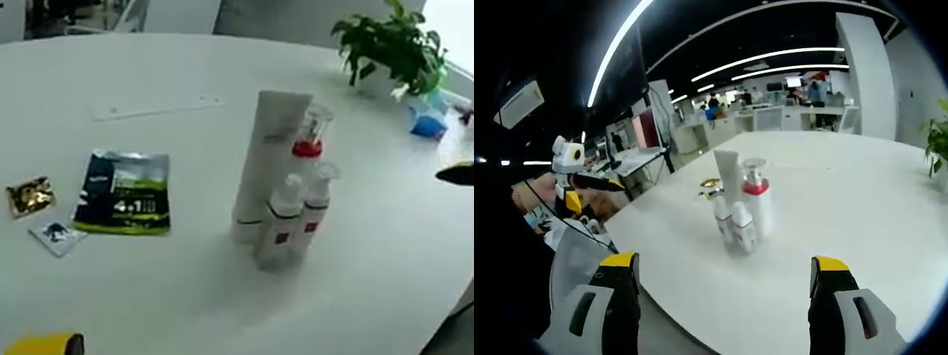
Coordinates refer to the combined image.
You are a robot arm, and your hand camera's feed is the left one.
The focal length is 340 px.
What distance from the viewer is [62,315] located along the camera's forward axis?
0.27 metres

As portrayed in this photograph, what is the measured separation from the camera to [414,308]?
34.9 centimetres

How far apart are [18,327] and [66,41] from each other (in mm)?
908

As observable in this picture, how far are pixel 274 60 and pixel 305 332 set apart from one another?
98.9cm

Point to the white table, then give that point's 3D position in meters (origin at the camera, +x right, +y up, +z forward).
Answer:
(171, 344), at (-0.063, -0.149, 0.271)

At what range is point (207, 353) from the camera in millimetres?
270

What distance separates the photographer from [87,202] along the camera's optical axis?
0.39 m

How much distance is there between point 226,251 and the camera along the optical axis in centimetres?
37.8

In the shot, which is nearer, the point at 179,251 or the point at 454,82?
the point at 179,251

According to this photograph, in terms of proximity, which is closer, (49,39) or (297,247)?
(297,247)

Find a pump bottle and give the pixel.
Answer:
(310, 146)

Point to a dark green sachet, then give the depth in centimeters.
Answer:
(123, 194), 41.2 centimeters

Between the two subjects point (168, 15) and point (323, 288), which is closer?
point (323, 288)

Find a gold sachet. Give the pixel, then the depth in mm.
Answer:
(27, 194), 371 mm

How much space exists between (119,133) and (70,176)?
135 millimetres

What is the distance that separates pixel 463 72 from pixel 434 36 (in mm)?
1382

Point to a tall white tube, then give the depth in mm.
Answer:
(271,158), 330 mm

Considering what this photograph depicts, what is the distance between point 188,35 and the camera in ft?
3.81

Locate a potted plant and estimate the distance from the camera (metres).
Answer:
(392, 52), 0.915 metres

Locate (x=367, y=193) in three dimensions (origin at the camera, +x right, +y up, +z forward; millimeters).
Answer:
(224, -27, 547)

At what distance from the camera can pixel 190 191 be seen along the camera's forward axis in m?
0.45

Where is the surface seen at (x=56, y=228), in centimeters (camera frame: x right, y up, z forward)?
(-21.2, -5.6, 34.4)

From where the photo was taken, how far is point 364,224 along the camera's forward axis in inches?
18.50
